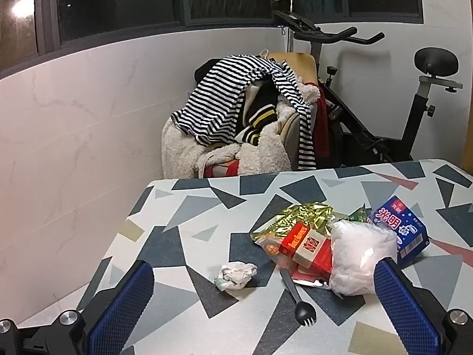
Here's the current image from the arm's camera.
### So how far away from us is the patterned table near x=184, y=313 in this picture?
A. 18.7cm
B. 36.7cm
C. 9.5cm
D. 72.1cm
B

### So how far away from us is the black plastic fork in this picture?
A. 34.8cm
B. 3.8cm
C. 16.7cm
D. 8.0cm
A

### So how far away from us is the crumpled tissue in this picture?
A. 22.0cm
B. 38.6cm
B

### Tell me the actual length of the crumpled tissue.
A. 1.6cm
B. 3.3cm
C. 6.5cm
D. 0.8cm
C

